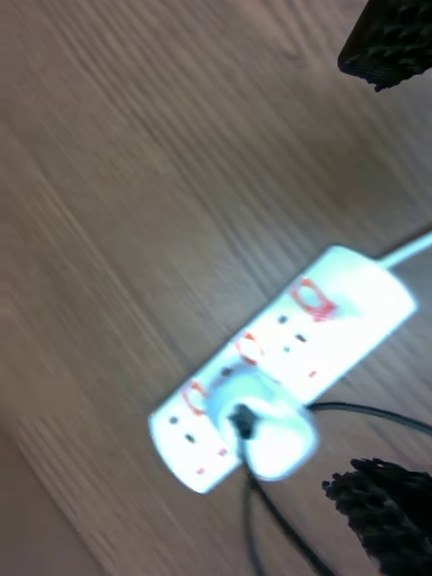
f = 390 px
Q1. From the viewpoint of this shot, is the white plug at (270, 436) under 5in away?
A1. no

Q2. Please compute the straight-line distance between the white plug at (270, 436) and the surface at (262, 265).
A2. approx. 4.6in

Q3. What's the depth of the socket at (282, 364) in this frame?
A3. approx. 10.5in

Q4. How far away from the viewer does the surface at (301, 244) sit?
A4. approx. 11.1in

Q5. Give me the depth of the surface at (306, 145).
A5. approx. 10.8in

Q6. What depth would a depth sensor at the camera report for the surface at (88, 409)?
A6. approx. 12.9in

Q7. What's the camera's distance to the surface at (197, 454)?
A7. approx. 11.1in

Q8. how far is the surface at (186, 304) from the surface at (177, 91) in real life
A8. approx. 6.4in

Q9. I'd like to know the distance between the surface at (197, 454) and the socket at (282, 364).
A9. approx. 3.5in

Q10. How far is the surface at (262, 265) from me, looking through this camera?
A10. approx. 11.4in

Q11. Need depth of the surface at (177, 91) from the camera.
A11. approx. 11.3in

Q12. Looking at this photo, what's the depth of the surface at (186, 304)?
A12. approx. 11.9in

